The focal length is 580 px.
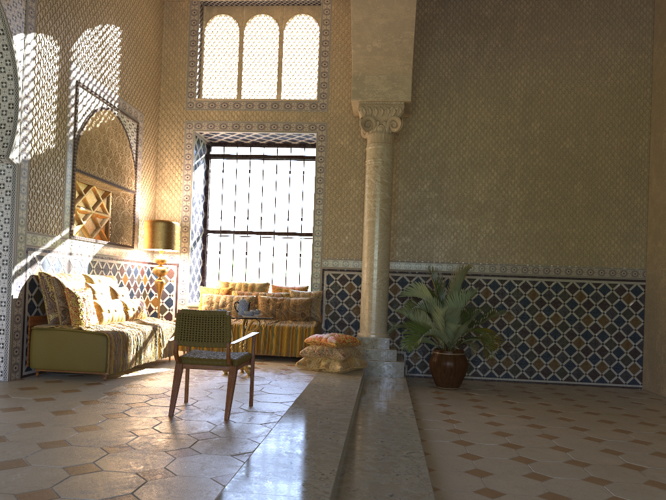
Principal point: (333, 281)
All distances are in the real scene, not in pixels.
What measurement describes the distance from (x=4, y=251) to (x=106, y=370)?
2220mm

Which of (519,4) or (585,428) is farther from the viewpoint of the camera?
(519,4)

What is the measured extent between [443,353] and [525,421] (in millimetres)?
2695

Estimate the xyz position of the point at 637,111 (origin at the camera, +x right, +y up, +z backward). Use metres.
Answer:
(6.51, 3.65, -12.30)

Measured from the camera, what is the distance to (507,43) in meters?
12.6

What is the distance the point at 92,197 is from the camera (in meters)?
11.0

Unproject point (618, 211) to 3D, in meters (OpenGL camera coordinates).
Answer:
(6.09, 1.51, -12.30)

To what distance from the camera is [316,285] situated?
42.2 feet

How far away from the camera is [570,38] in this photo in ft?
40.8

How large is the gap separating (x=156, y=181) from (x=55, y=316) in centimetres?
526

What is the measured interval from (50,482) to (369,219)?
28.3 feet

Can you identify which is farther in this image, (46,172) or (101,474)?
(46,172)

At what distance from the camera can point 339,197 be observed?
12.8 meters

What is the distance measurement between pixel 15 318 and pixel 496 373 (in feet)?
30.4

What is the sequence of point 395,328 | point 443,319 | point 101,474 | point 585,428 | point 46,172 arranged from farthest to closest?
point 395,328, point 443,319, point 46,172, point 585,428, point 101,474

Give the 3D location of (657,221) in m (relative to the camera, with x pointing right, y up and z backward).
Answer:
(6.65, 1.24, -11.80)

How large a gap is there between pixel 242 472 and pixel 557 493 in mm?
3044

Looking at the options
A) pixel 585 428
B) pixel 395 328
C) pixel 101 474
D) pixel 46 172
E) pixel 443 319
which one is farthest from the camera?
pixel 395 328

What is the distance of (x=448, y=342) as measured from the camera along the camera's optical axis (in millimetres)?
11278

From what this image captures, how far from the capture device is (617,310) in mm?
12273

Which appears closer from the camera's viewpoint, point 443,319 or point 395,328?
point 443,319

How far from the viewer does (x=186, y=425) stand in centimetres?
608

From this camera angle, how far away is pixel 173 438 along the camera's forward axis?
5.54 meters
